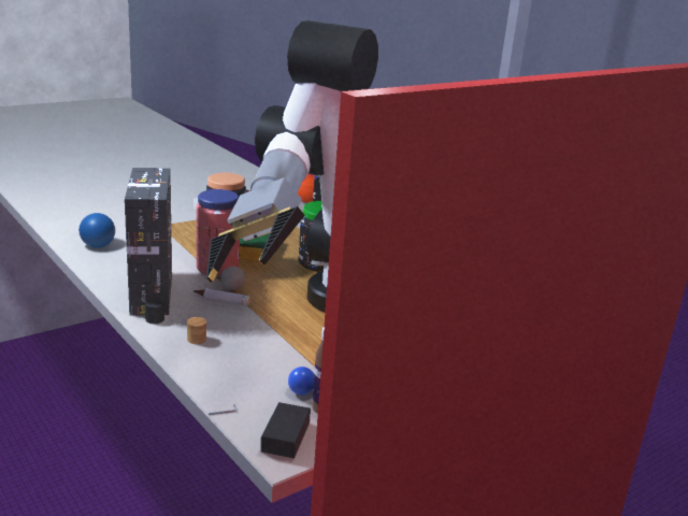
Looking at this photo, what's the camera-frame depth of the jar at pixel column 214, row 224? about 136cm
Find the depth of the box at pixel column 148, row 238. about 121cm
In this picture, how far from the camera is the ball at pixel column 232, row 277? about 134cm
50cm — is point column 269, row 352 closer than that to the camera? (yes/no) no
